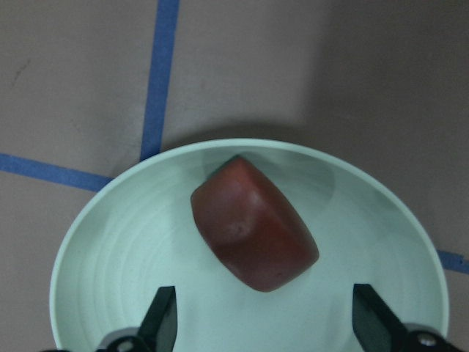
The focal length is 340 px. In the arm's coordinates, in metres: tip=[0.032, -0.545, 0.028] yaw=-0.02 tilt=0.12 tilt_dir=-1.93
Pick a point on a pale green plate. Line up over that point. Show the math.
Pale green plate: at (134, 242)
Going straight down, the gripper lands at: (261, 267)
Gap right in the picture: about -0.068 m
Gap up in the picture: about 0.018 m
Picture right, in the arm's axes = (cos(yaw), sin(yaw)) = (cos(-0.02), sin(-0.02)) = (1.000, -0.020)
Picture up, in the arm's axes = (-sin(yaw), cos(yaw)) = (0.020, 1.000)
Move = gap right * picture right + gap up * picture up = -0.068 * (1.000, -0.020) + 0.018 * (0.020, 1.000) = (-0.068, 0.019) m
Target = tip + move = (0.032, -0.545) + (-0.068, 0.019) = (-0.036, -0.526) m
Distance to move = sqrt((-0.068)^2 + 0.019^2) = 0.071 m
Lined up to begin with (within 0.02 m)? 0.071 >= 0.02, so no
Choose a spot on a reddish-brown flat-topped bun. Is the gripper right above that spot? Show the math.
Reddish-brown flat-topped bun: at (248, 223)
Going straight down, the gripper lands at: (261, 267)
Gap right in the picture: about -0.006 m
Gap up in the picture: about 0.043 m
Picture right, in the arm's axes = (cos(yaw), sin(yaw)) = (cos(-0.02), sin(-0.02)) = (1.000, -0.020)
Picture up, in the arm's axes = (-sin(yaw), cos(yaw)) = (0.020, 1.000)
Move = gap right * picture right + gap up * picture up = -0.006 * (1.000, -0.020) + 0.043 * (0.020, 1.000) = (-0.005, 0.043) m
Target = tip + move = (0.032, -0.545) + (-0.005, 0.043) = (0.027, -0.502) m
Distance to move = sqrt((-0.005)^2 + 0.043^2) = 0.043 m
Lined up (within 0.02 m)? 0.043 >= 0.02, so no
